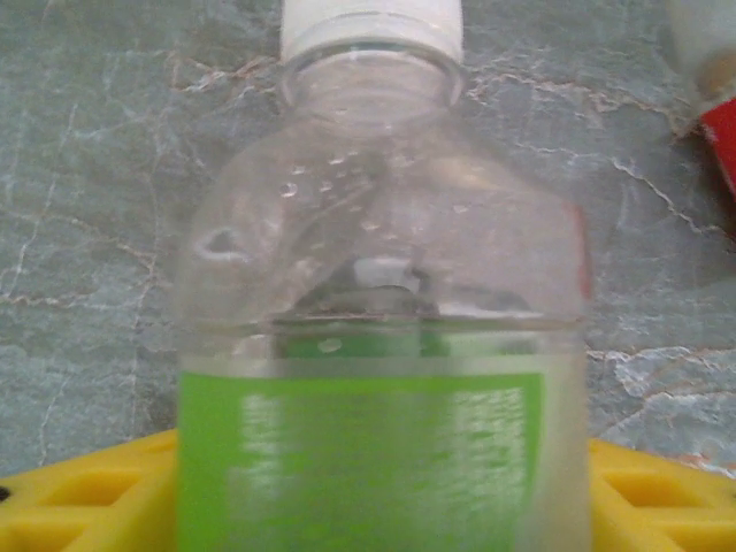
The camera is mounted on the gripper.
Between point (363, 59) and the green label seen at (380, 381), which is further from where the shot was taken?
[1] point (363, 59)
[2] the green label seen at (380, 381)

1

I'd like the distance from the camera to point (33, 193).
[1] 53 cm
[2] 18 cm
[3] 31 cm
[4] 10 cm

4

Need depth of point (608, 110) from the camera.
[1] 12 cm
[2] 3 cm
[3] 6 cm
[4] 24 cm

1

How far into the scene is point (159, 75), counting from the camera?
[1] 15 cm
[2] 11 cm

2

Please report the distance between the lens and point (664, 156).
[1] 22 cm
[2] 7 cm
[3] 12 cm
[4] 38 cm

3

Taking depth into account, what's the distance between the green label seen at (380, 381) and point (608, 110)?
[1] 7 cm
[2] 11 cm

2

